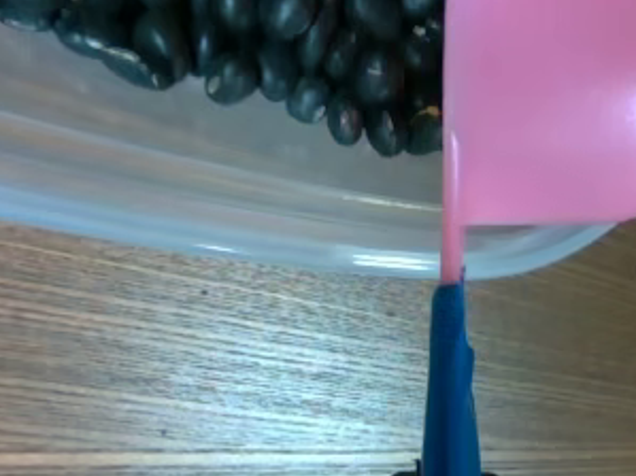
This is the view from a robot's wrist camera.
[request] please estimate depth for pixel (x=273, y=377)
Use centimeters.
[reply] Seen from the camera, pixel (x=273, y=377) lies at a depth of 20.4 centimeters.
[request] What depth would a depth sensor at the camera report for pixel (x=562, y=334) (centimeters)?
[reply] The distance between the lens and pixel (x=562, y=334) is 24.0 centimeters.
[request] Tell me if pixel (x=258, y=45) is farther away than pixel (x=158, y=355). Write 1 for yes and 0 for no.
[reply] 0
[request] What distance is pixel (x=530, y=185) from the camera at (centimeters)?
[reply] From where the picture was taken, pixel (x=530, y=185) is about 9.0 centimeters away.
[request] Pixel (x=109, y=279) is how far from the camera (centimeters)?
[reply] In camera coordinates, pixel (x=109, y=279) has a depth of 17.4 centimeters.
